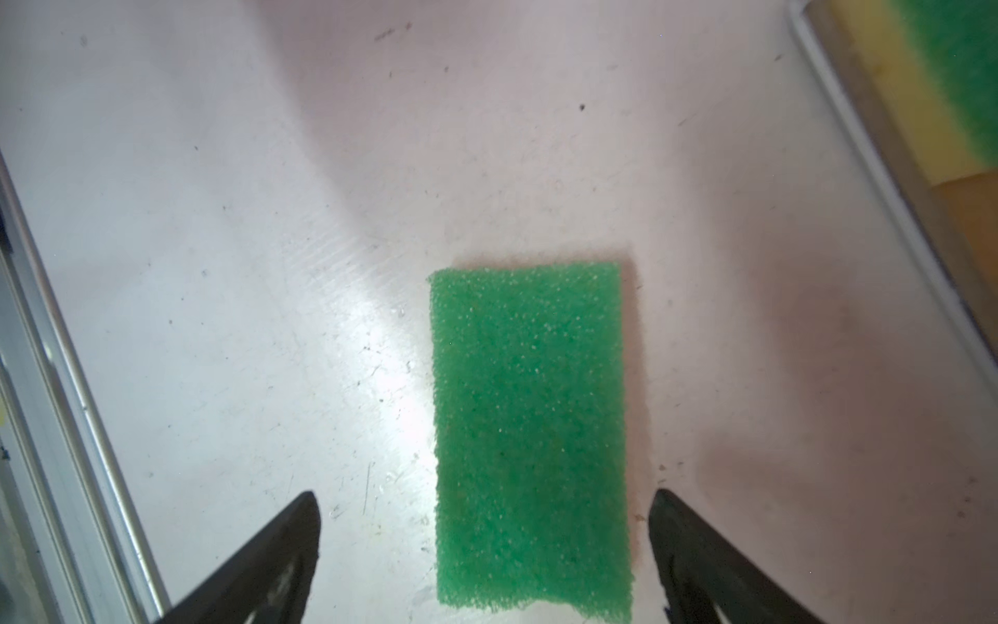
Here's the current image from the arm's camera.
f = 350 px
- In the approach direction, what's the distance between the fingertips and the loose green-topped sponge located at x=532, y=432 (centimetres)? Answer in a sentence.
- The along-axis distance from the fingertips to the loose green-topped sponge located at x=532, y=432 works out to 4.2 centimetres.
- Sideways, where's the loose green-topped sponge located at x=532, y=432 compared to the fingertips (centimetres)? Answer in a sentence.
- The lateral offset of the loose green-topped sponge located at x=532, y=432 from the gripper fingertips is 1.9 centimetres right.
